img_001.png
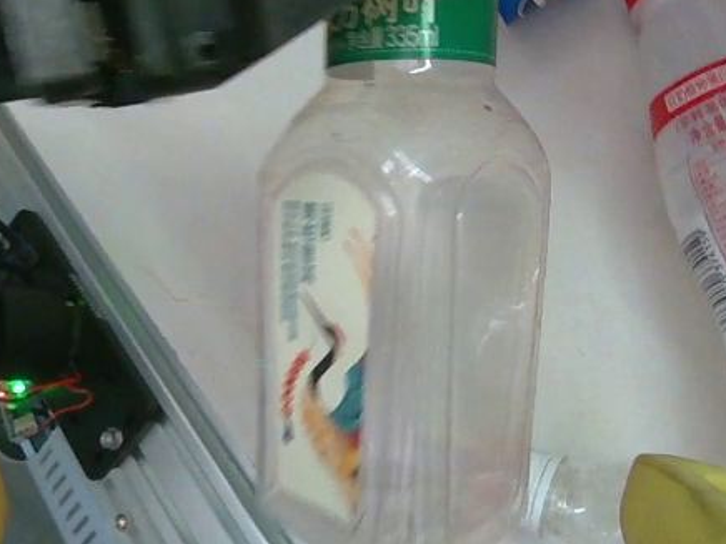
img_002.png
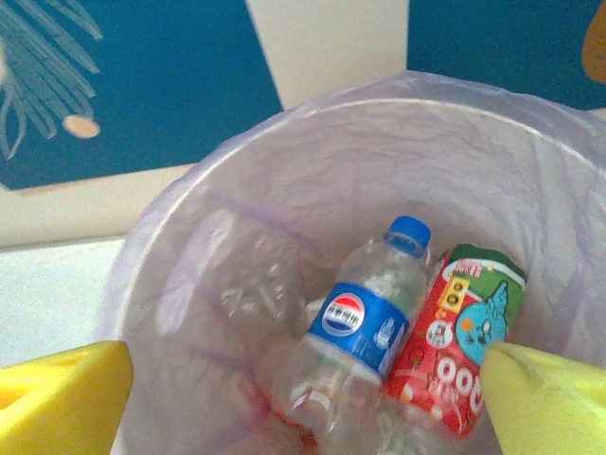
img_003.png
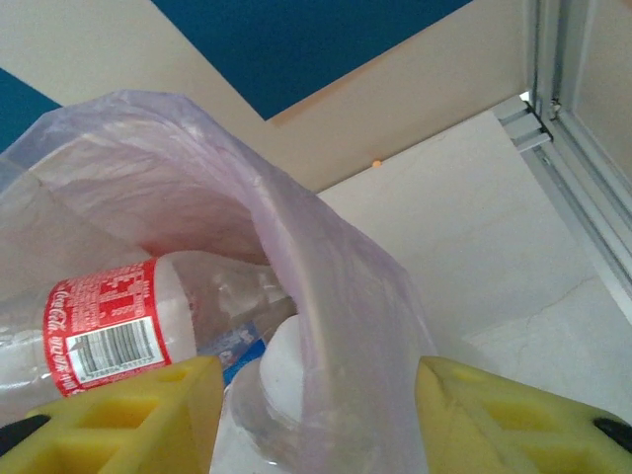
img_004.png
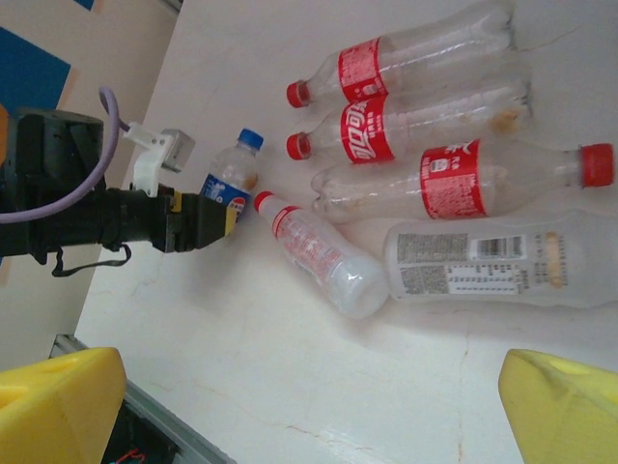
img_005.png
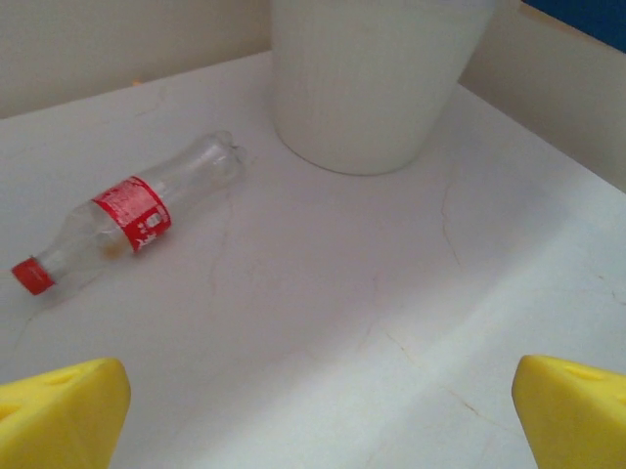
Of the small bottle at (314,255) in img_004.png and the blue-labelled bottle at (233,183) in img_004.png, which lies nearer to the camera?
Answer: The small bottle is the nearer one.
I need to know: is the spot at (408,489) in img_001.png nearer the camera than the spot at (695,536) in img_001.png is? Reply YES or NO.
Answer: NO
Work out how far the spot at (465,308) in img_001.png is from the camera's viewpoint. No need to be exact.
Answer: Around 14 centimeters.
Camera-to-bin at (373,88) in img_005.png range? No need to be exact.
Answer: About 38 centimeters.
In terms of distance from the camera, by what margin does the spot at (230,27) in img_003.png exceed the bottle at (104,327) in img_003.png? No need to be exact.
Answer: Something like 14 centimeters.
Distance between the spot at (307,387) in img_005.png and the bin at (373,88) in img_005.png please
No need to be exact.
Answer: It's about 29 centimeters.
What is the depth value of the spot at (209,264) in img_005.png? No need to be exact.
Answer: Looks like 39 centimeters.
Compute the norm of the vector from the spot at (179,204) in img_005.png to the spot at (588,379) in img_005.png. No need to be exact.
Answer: About 36 centimeters.
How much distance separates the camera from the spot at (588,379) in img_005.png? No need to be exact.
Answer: Around 8 centimeters.
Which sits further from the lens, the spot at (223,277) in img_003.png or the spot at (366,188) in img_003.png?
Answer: Probably the spot at (366,188) in img_003.png.
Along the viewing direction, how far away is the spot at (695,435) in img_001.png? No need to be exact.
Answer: 27 centimeters from the camera.
